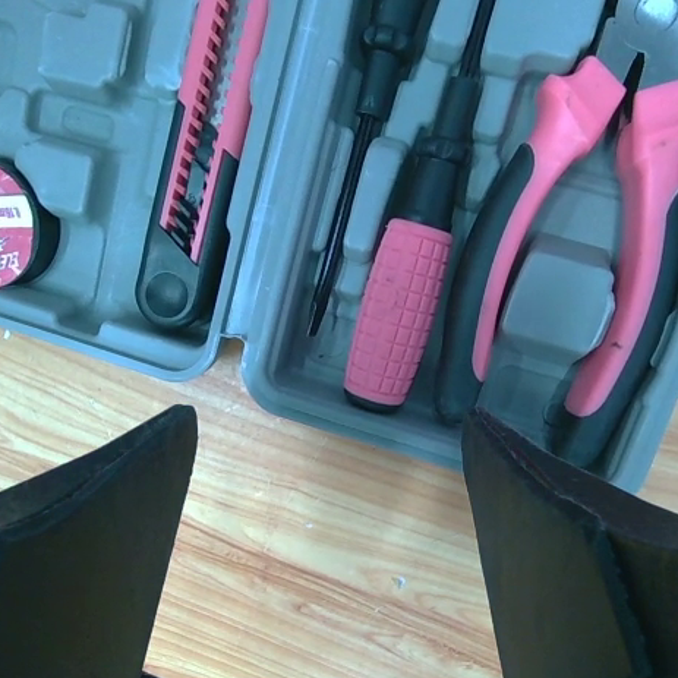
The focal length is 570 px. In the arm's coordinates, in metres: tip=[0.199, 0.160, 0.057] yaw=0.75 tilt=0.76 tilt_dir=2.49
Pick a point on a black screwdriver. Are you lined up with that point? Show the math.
Black screwdriver: pixel (387, 40)
Going straight down, the gripper lands at: (341, 404)
Offset right in the image ≈ 0.013 m
Offset up in the image ≈ 0.103 m
Image right, in the arm's axes = (cos(yaw), sin(yaw)) = (cos(0.75), sin(0.75)) = (0.732, 0.682)
Image up, in the arm's axes = (-sin(yaw), cos(yaw)) = (-0.682, 0.732)
Move = offset right * image right + offset up * image up = 0.013 * (0.732, 0.682) + 0.103 * (-0.682, 0.732) = (-0.061, 0.084) m
Goal = tip + move = (0.199, 0.160) + (-0.061, 0.084) = (0.138, 0.244) m
Distance to move = sqrt((-0.061)^2 + 0.084^2) = 0.104 m
Lined up (within 0.02 m)? 0.104 >= 0.02, so no
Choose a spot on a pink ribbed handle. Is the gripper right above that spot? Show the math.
Pink ribbed handle: pixel (409, 270)
Going straight down, the gripper lands at: (341, 404)
Offset right in the image ≈ 0.020 m
Offset up in the image ≈ 0.040 m
Image right, in the arm's axes = (cos(yaw), sin(yaw)) = (cos(0.75), sin(0.75)) = (0.732, 0.682)
Image up, in the arm's axes = (-sin(yaw), cos(yaw)) = (-0.682, 0.732)
Move = offset right * image right + offset up * image up = 0.020 * (0.732, 0.682) + 0.040 * (-0.682, 0.732) = (-0.013, 0.043) m
Goal = tip + move = (0.199, 0.160) + (-0.013, 0.043) = (0.186, 0.203) m
Distance to move = sqrt((-0.013)^2 + 0.043^2) = 0.045 m
Lined up (within 0.02 m)? 0.045 >= 0.02, so no
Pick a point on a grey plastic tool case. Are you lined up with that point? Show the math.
Grey plastic tool case: pixel (57, 87)
Going straight down, the gripper lands at: (341, 404)
Offset right in the image ≈ -0.094 m
Offset up in the image ≈ 0.099 m
Image right, in the arm's axes = (cos(yaw), sin(yaw)) = (cos(0.75), sin(0.75)) = (0.732, 0.682)
Image up, in the arm's axes = (-sin(yaw), cos(yaw)) = (-0.682, 0.732)
Move = offset right * image right + offset up * image up = -0.094 * (0.732, 0.682) + 0.099 * (-0.682, 0.732) = (-0.136, 0.008) m
Goal = tip + move = (0.199, 0.160) + (-0.136, 0.008) = (0.063, 0.168) m
Distance to move = sqrt((-0.136)^2 + 0.008^2) = 0.136 m
Lined up (within 0.02 m)? 0.136 >= 0.02, so no
